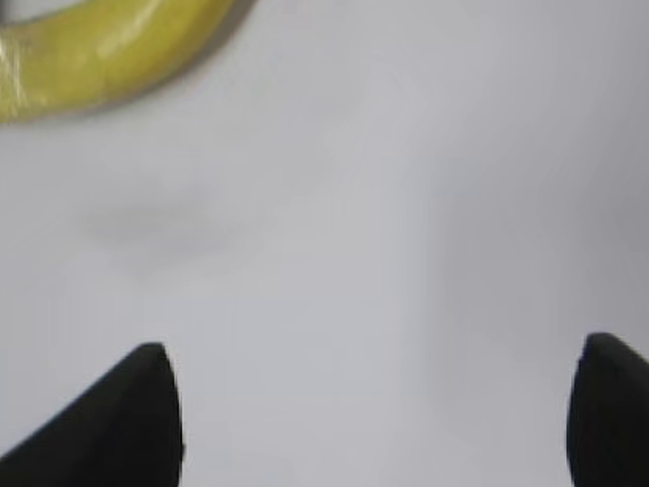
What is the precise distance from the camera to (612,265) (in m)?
0.290

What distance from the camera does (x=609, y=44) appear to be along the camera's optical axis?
266 mm

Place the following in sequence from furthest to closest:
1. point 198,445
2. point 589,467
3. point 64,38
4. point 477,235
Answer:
1. point 198,445
2. point 477,235
3. point 64,38
4. point 589,467

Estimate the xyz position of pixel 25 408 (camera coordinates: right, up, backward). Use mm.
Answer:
(-124, -69, -331)

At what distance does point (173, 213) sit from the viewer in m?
0.300

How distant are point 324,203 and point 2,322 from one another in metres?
0.140

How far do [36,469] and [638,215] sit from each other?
250 millimetres

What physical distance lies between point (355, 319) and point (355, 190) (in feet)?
0.174

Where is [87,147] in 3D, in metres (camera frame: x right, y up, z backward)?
(-0.088, 0.036, -0.296)

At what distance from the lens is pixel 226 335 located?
31.3cm

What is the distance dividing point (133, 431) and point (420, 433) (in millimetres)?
231

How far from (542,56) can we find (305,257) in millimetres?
116

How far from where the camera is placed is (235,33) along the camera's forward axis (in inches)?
10.96

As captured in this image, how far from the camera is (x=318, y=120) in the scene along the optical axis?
0.284 metres

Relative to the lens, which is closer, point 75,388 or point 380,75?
point 380,75

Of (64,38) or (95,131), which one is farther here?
(95,131)

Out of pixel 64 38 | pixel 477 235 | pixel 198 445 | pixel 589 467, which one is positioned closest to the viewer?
pixel 589 467

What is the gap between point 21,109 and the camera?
0.872ft

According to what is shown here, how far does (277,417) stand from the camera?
32.2cm

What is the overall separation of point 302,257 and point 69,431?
0.684 feet

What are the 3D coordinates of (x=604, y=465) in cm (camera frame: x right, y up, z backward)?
(3.8, -3.0, -10.2)

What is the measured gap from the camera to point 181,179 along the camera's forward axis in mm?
296
